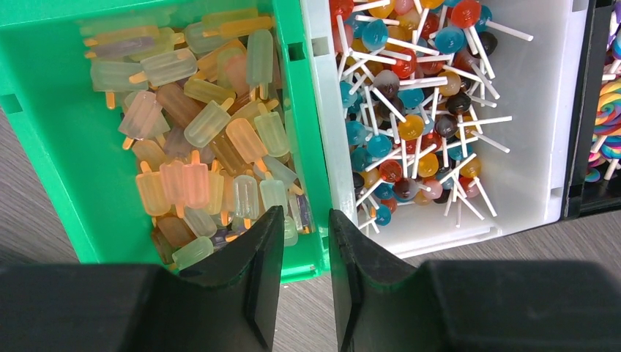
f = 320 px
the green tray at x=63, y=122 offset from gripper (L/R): left 4.2 inches
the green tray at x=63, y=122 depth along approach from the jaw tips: 1.0 inches
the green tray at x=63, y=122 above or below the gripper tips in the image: above
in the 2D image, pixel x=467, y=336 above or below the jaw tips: below
